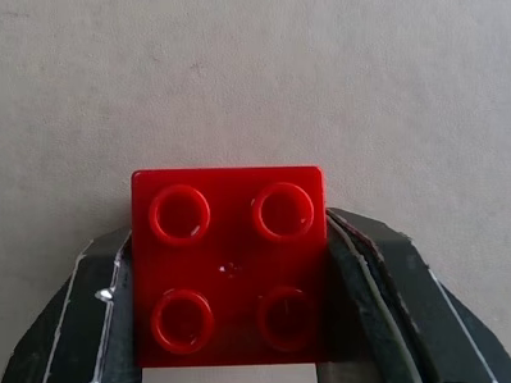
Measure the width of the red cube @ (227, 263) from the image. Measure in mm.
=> 30 mm
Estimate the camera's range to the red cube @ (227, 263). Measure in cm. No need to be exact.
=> 8 cm
